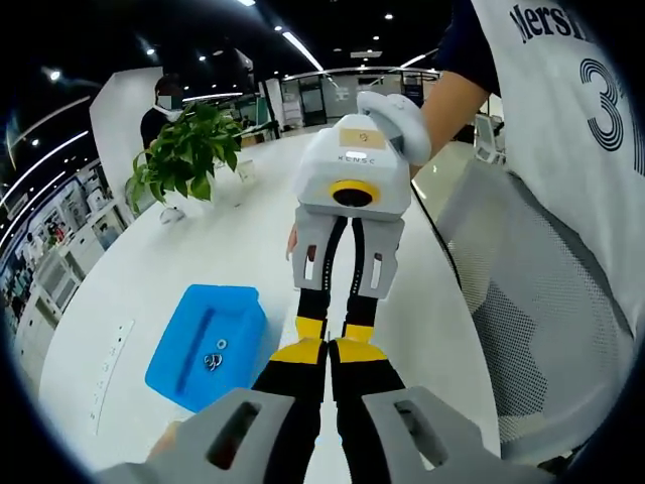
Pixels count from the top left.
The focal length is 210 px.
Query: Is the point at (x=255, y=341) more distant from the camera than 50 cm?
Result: no
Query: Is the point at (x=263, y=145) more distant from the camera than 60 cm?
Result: yes
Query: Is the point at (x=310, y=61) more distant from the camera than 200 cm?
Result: yes
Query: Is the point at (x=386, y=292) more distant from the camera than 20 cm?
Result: no
